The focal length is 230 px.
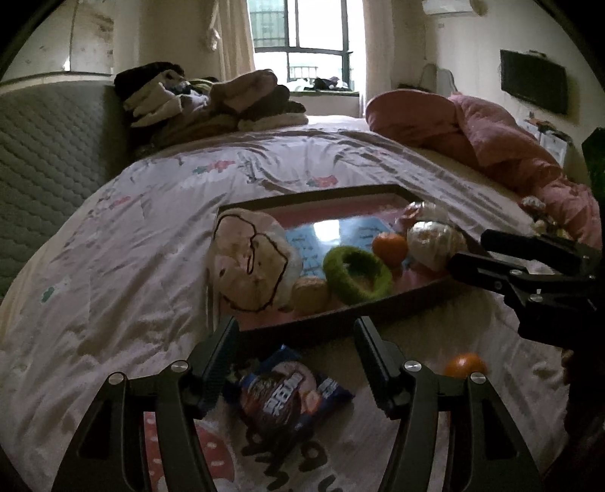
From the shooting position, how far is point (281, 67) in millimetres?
2452

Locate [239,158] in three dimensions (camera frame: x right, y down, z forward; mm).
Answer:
(-161, -275, 580)

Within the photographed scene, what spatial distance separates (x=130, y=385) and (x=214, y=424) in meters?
0.092

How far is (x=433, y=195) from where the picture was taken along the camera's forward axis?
15.43 inches

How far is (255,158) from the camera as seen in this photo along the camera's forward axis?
565mm

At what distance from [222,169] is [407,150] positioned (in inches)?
20.85

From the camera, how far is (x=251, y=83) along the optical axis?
919mm

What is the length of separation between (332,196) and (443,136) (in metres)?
0.665

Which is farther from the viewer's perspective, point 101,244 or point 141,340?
point 101,244

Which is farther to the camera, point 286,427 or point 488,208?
point 488,208

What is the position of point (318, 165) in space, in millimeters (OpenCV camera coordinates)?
(45, -219, 515)

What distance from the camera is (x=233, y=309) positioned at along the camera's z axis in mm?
191

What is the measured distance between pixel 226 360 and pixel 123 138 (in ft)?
4.251

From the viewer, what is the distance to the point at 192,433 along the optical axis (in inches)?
1.84

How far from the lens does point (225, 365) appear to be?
89 millimetres

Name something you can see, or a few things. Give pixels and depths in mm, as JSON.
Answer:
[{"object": "dark blue snack packet", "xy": [287, 394], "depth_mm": 125}]

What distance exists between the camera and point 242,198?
39.8 centimetres
